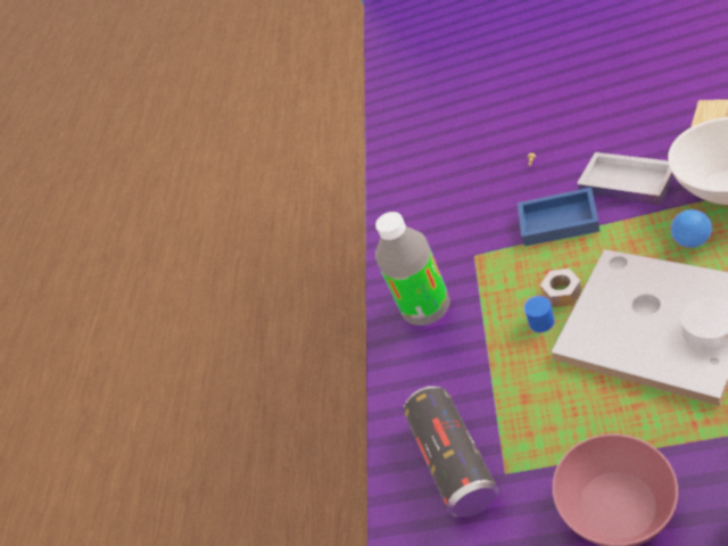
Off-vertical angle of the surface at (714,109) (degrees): 90
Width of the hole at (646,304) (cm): 3.0
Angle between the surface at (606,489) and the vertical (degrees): 90
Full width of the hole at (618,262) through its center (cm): 2.1
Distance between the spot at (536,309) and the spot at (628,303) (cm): 10.0
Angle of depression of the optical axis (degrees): 43
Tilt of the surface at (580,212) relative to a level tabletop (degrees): 0
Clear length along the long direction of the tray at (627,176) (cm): 9.4
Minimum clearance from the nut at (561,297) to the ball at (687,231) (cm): 11.8
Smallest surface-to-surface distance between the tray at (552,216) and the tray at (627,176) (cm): 0.5
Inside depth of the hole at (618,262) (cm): 0.8
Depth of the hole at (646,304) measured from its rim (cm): 1.3
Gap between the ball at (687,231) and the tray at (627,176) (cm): 5.1
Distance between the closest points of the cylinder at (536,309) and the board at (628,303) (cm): 1.9
